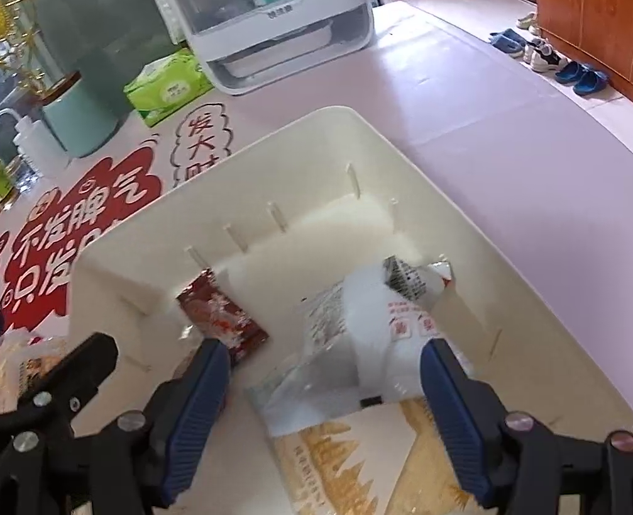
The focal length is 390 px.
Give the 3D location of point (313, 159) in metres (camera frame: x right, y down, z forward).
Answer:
(-0.002, -0.076, 0.293)

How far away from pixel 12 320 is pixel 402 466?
1.637ft

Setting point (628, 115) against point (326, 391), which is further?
point (628, 115)

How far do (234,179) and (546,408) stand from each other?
10.09 inches

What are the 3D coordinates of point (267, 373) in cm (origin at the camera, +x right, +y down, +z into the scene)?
(-3.4, 8.0, 25.7)

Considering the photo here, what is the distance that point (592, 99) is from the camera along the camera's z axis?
1302 mm

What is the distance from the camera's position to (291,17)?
1.379 feet

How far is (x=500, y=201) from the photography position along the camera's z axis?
0.940 ft

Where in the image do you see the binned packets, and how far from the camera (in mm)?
[373, 473], 177 mm

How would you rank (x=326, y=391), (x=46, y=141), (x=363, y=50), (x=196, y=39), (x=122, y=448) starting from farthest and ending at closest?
(x=46, y=141) → (x=363, y=50) → (x=196, y=39) → (x=326, y=391) → (x=122, y=448)

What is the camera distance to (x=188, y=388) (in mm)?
92

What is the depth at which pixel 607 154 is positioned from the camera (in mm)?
276

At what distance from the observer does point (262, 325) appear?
0.922 feet

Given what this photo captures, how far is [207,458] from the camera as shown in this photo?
0.234 m

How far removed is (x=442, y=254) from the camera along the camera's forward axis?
0.227m

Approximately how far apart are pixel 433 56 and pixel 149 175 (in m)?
0.406

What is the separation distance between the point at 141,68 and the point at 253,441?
67.7 centimetres

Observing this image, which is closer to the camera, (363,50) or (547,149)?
(547,149)
